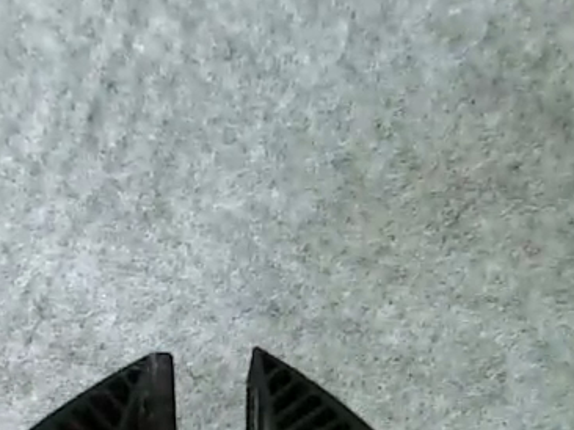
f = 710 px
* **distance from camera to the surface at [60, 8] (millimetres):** 153
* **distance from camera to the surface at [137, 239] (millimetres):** 174
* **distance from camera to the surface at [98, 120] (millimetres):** 162
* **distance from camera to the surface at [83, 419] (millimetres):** 109
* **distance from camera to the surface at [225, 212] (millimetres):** 174
